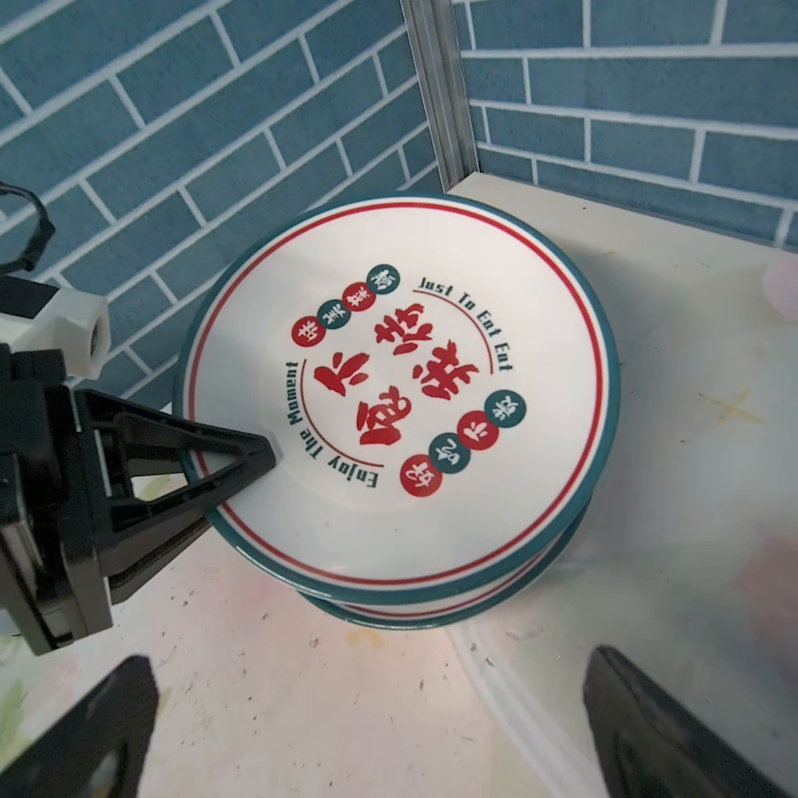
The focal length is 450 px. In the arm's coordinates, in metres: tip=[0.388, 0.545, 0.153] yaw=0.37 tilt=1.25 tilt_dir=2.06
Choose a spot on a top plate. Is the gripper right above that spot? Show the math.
Top plate: at (403, 339)
Spot straight below the gripper: (471, 772)
Gap right in the image ≈ 0.009 m, ignoring height (the point only appears left of the landing spot because of the viewpoint)
Gap up in the image ≈ 0.154 m
Image right, in the arm's axes = (cos(yaw), sin(yaw)) = (cos(0.37), sin(0.37)) = (0.932, 0.362)
Image up, in the arm's axes = (-sin(yaw), cos(yaw)) = (-0.362, 0.932)
Move = gap right * image right + gap up * image up = 0.009 * (0.932, 0.362) + 0.154 * (-0.362, 0.932) = (-0.047, 0.147) m
Goal = tip + move = (0.388, 0.545) + (-0.047, 0.147) = (0.341, 0.692) m
Length of the move = sqrt((-0.047)^2 + 0.147^2) = 0.154 m
Lined up (within 0.02 m)? 0.154 >= 0.02, so no
